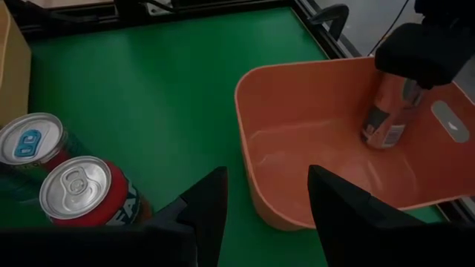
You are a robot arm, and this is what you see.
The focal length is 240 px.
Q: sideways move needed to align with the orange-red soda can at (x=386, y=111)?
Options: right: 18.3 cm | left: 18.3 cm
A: right: 18.3 cm
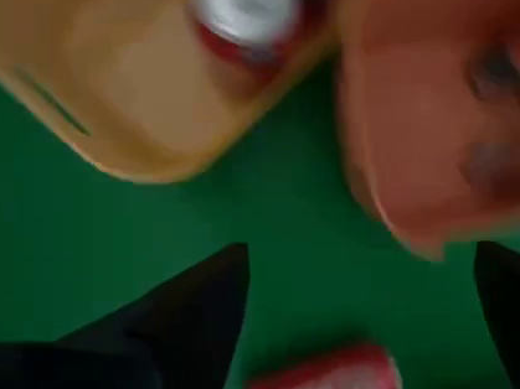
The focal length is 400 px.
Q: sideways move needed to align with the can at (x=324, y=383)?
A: Left: 0.4 cm
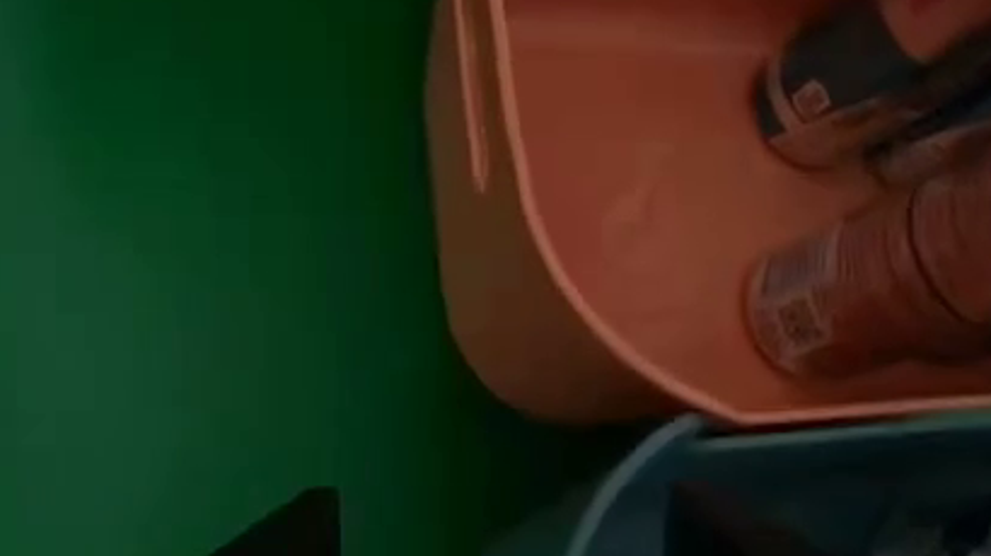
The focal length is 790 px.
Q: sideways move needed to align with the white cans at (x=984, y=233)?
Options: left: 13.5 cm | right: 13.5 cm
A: right: 13.5 cm
